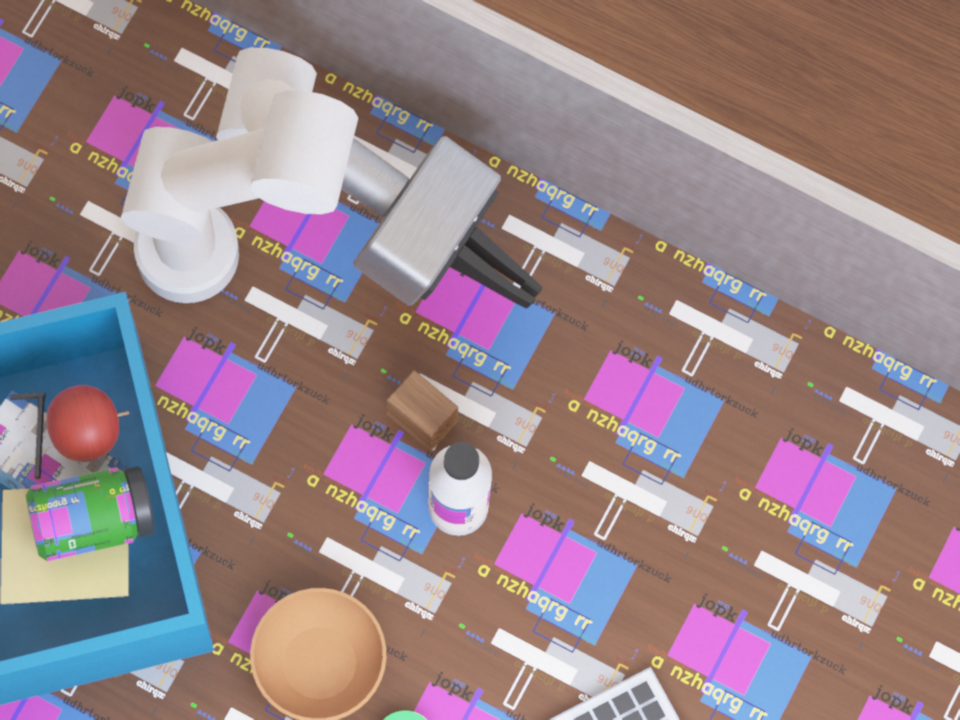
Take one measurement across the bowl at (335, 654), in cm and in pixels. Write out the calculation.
Physical size ≈ 11.6 cm
Endpoints: (251, 654), (385, 654)
Size in the image = 385 - 251 = 134 px
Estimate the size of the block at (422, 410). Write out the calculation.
Physical size ≈ 5.9 cm
Endpoints: (397, 389), (447, 431)
Size in the image = √((447 - 397)² + (431 - 389)²) = 65 px
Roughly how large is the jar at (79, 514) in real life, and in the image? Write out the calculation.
Physical size ≈ 10.0 cm
Endpoints: (31, 525), (149, 499)
Size in the image = √((149 - 31)² + (525 - 499)²) = 121 px
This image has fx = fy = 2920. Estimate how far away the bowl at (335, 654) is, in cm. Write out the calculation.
Distance from the camera = focal length × physical size / size in the image = 2920 × 11.6 / 134 = 252.8 cm
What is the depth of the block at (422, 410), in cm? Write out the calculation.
Distance from the camera = focal length × physical size / size in the image = 2920 × 5.9 / 65 = 265.0 cm
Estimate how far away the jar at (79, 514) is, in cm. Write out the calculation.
Distance from the camera = focal length × physical size / size in the image = 2920 × 10.0 / 121 = 241.3 cm
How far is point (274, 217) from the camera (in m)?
2.67
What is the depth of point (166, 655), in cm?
251.7
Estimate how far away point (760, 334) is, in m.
2.65
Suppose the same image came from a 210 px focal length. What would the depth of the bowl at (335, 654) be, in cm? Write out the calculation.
Distance from the camera = focal length × physical size / size in the image = 210 × 11.6 / 134 = 18.2 cm
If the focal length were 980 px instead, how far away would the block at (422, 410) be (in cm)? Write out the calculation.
Distance from the camera = focal length × physical size / size in the image = 980 × 5.9 / 65 = 89.0 cm
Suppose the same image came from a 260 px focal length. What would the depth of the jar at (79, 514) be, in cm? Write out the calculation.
Distance from the camera = focal length × physical size / size in the image = 260 × 10.0 / 121 = 21.5 cm
